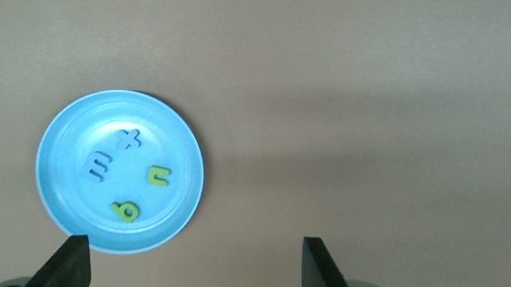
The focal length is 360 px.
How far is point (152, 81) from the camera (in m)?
0.442
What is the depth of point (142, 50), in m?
0.438
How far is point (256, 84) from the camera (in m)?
0.443
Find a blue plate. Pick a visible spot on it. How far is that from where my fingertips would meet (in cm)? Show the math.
Where the fingertips would meet: pixel (195, 257), depth ≈ 16.4 cm
Blue plate: pixel (120, 162), depth ≈ 44.7 cm
Forward = object depth − fingertip depth = 44.7 − 16.4 = 28.3 cm
Right of the fingertips ≈ -11.0 cm
Down from the fingertips ≈ -1.0 cm
Total distance = √(forward² + right² + down²) = √(28.3² + (-11.0)² + (-1.0)²) = 30.4 cm
